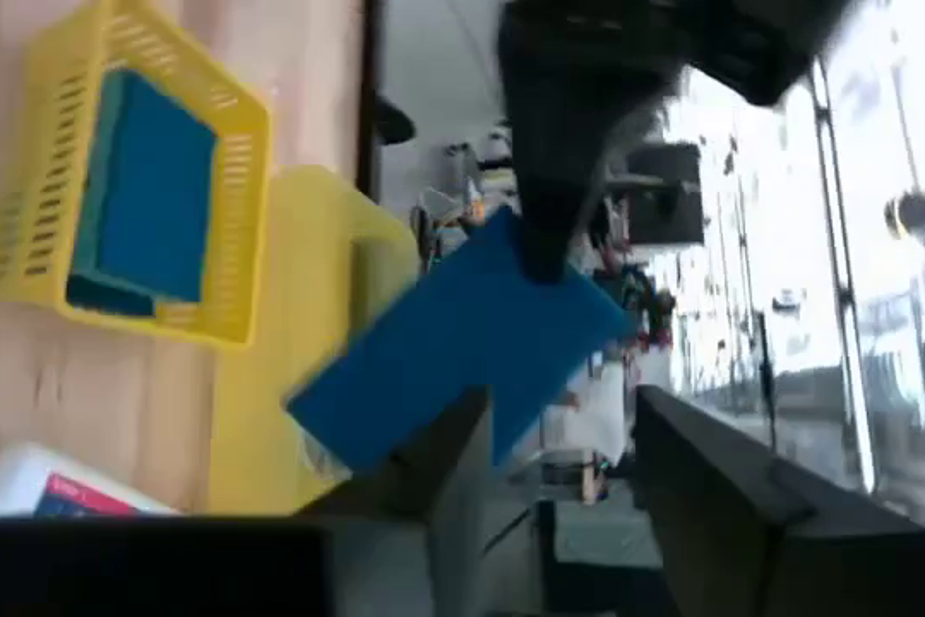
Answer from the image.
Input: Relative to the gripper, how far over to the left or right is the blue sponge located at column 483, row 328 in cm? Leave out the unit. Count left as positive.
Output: +2.0
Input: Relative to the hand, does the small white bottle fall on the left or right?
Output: left
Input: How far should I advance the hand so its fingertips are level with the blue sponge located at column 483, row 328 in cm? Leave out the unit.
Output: 7.8
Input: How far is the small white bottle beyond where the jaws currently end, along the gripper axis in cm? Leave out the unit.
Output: 8.6
